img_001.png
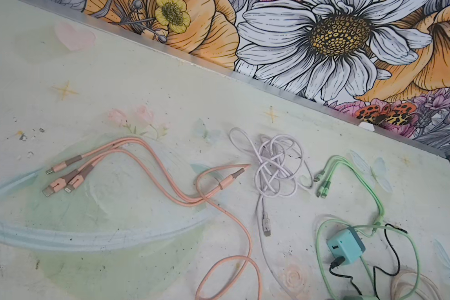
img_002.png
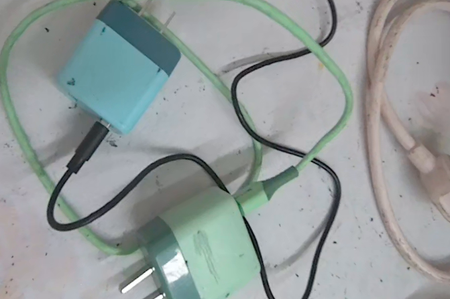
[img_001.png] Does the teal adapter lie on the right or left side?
right

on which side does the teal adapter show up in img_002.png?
left

